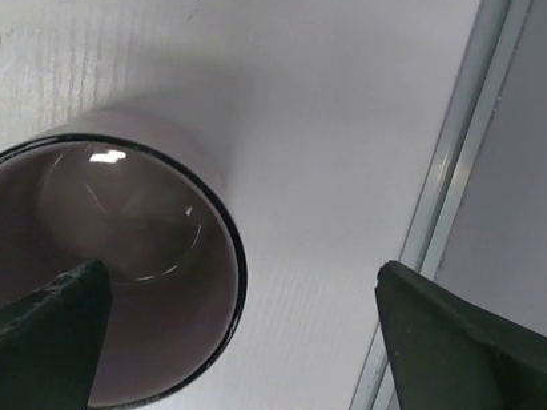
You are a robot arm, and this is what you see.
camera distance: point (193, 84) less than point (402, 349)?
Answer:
No
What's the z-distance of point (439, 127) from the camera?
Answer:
Around 234 millimetres
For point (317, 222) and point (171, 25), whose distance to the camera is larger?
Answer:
Point (317, 222)
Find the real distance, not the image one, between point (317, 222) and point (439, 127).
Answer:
Around 69 millimetres
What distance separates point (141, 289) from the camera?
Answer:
Around 227 millimetres
